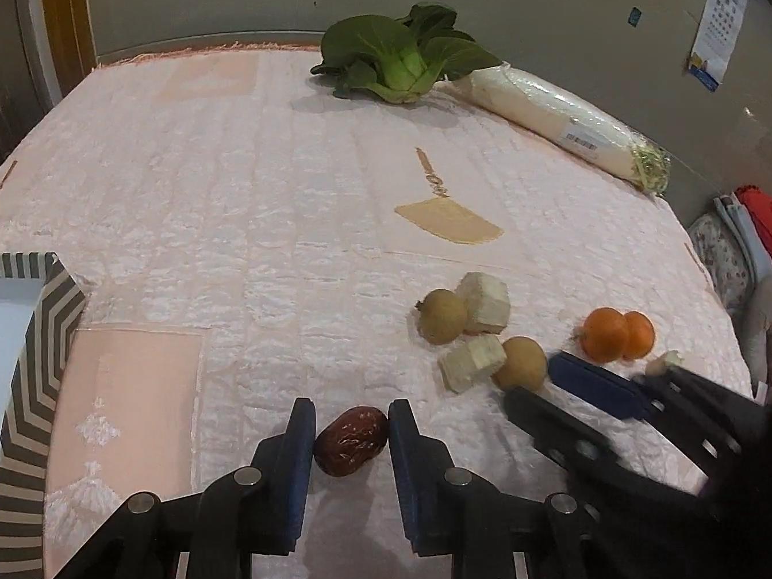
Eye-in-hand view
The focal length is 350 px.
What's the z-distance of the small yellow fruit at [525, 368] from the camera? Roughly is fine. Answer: 15 cm.
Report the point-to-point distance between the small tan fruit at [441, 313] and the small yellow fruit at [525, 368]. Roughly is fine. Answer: 5 cm.
